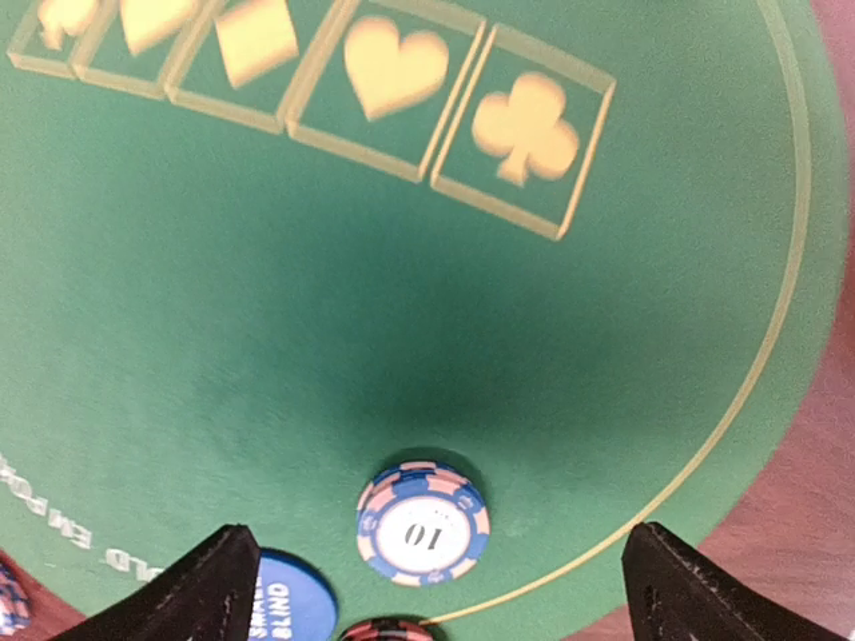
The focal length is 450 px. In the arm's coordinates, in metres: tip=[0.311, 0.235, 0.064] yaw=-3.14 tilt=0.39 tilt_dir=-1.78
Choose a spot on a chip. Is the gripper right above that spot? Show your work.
Chip: pixel (422, 524)
Spot straight below the gripper: (431, 501)
Error right in the picture ≈ -0.002 m
Error up in the picture ≈ -0.007 m
Picture right, in the arm's axes = (cos(yaw), sin(yaw)) = (cos(-3.14), sin(-3.14)) = (-1.000, -0.002)
Picture up, in the arm's axes = (-sin(yaw), cos(yaw)) = (0.002, -1.000)
Move = error right × picture right + error up × picture up = -0.002 × (-1.000, -0.002) + (-0.007) × (0.002, -1.000) = (0.002, 0.007) m
Goal = tip + move = (0.311, 0.235) + (0.002, 0.007) = (0.313, 0.242) m
Length of the move = √(0.002² + 0.007²) = 0.007 m
Lined up (within 0.02 m)? 0.007 < 0.02, so yes
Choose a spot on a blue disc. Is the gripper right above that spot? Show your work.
Blue disc: pixel (295, 606)
Spot straight below the gripper: (431, 501)
Error right in the picture ≈ -0.047 m
Error up in the picture ≈ -0.046 m
Picture right, in the arm's axes = (cos(yaw), sin(yaw)) = (cos(-3.14), sin(-3.14)) = (-1.000, -0.002)
Picture up, in the arm's axes = (-sin(yaw), cos(yaw)) = (0.002, -1.000)
Move = error right × picture right + error up × picture up = -0.047 × (-1.000, -0.002) + (-0.046) × (0.002, -1.000) = (0.047, 0.046) m
Goal = tip + move = (0.311, 0.235) + (0.047, 0.046) = (0.358, 0.281) m
Length of the move = √(0.047² + 0.046²) = 0.066 m
Lined up (within 0.02 m)? 0.066 ≥ 0.02, so no
